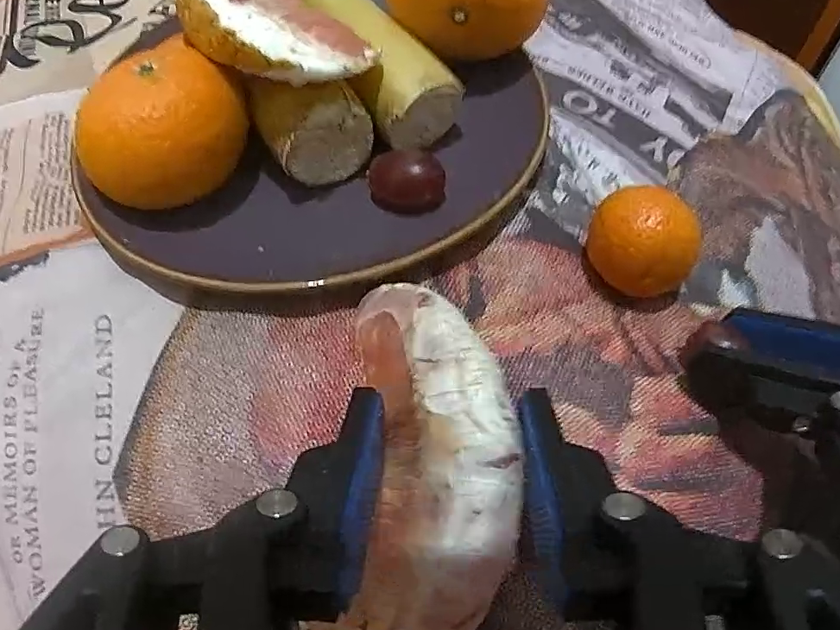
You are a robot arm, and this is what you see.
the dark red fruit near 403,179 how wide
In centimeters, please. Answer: Approx. 2.6 cm.
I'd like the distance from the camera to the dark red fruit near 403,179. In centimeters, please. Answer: Approx. 17.1 cm.
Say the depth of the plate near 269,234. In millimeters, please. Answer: Approx. 169 mm.
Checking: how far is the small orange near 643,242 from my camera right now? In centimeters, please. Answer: Approx. 15.3 cm.
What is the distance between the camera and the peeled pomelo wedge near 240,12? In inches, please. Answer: Approx. 5.7 in.
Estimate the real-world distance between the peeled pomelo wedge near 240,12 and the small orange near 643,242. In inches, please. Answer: Approx. 5.7 in.
